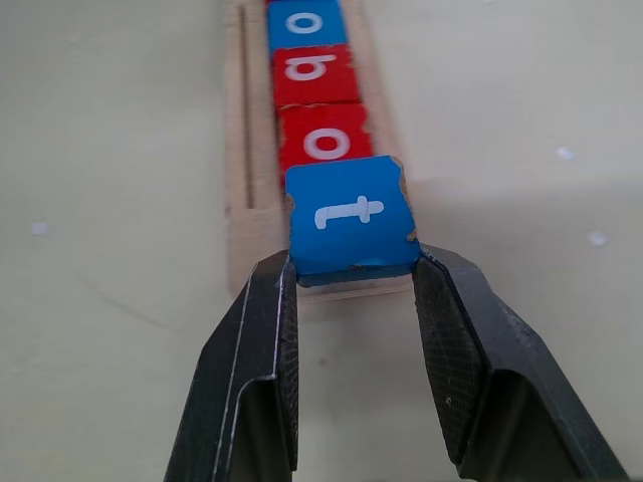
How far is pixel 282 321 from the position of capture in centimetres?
6.8

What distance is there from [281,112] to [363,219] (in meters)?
0.06

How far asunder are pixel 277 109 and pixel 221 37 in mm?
57

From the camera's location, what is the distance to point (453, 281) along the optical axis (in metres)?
0.07

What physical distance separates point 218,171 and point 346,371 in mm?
82

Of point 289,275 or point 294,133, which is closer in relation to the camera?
point 289,275

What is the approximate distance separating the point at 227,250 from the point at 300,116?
53 mm

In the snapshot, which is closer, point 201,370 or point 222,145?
point 201,370

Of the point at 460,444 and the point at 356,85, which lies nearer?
the point at 460,444

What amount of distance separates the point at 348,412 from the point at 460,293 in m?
0.04

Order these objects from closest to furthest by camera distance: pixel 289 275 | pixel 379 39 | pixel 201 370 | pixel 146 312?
pixel 201 370
pixel 289 275
pixel 146 312
pixel 379 39

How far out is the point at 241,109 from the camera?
0.15m

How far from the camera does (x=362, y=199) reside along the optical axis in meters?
0.10

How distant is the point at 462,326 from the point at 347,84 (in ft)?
0.35

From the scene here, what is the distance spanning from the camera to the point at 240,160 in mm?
136

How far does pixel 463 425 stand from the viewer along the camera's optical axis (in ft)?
0.21

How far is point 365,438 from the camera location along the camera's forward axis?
3.19 inches

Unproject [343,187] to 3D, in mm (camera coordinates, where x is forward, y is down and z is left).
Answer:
(102, -14, -7)

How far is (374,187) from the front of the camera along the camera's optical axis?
0.10 metres

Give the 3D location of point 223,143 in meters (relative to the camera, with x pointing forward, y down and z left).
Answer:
(0.145, -0.036, 0.034)

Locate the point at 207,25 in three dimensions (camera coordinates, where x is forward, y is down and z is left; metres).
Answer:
(0.174, -0.095, 0.048)

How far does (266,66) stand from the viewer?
0.520 feet

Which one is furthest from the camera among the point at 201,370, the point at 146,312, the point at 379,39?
the point at 379,39
